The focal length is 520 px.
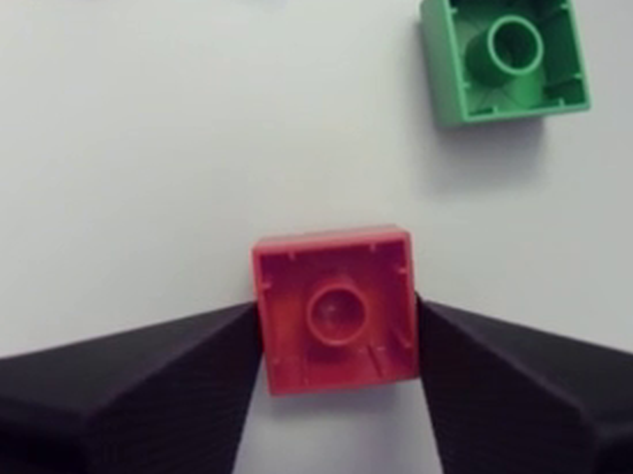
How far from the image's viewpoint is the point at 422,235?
0.413ft

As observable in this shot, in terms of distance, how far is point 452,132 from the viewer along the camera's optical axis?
0.123m

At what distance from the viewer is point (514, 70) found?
0.101 meters

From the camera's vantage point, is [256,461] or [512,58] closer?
[512,58]

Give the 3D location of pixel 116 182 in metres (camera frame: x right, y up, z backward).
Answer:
(-0.050, 0.012, -0.122)

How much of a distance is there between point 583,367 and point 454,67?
68 mm

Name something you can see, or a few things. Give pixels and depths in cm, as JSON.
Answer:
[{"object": "red brick", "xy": [339, 311], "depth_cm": 10.0}]

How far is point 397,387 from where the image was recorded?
13.0 centimetres

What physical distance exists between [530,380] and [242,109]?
9.2cm

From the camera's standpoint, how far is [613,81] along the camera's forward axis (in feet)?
0.403

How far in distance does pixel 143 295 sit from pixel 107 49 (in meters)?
0.062

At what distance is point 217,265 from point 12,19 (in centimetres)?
8.8

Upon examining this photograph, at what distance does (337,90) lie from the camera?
4.77 inches

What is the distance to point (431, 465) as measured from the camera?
0.439 feet

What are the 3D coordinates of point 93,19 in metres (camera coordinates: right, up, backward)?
(-0.058, 0.054, -0.117)

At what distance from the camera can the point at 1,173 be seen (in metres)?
0.121
